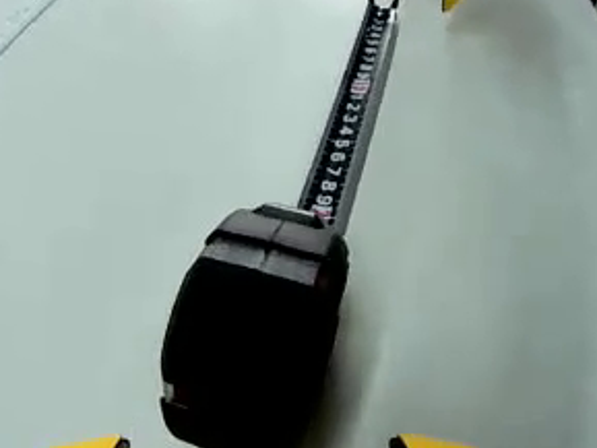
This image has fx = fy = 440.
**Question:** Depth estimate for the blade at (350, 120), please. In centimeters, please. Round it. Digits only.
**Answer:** 24

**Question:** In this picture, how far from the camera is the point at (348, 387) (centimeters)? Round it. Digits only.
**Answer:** 17

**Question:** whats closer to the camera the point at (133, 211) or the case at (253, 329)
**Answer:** case at (253, 329)

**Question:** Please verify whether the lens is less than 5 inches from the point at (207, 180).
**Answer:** no

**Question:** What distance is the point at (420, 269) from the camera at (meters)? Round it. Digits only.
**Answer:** 0.20

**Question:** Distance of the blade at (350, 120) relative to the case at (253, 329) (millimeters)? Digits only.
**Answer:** 168

